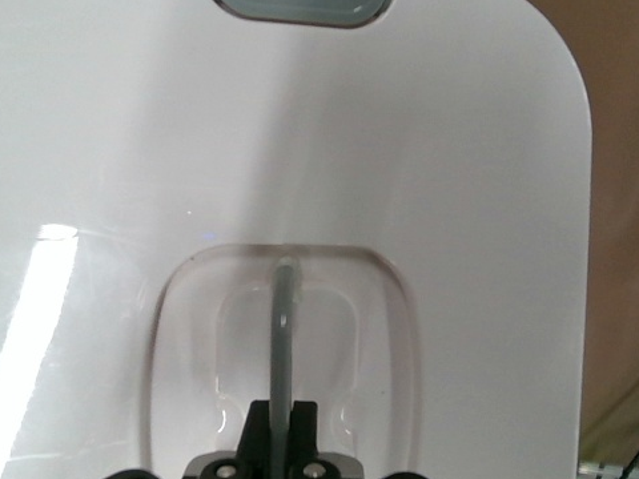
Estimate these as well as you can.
(1) I'd like the distance from the camera to the spot at pixel (581, 252). Roughly is fine.
Solution: 0.19 m.
(2) Camera distance of the spot at pixel (342, 43)? Roughly is fine.
Solution: 0.17 m.
(3) Judge whether the spot at pixel (463, 141) lies more than 0.5 m away from the camera.
Solution: No.
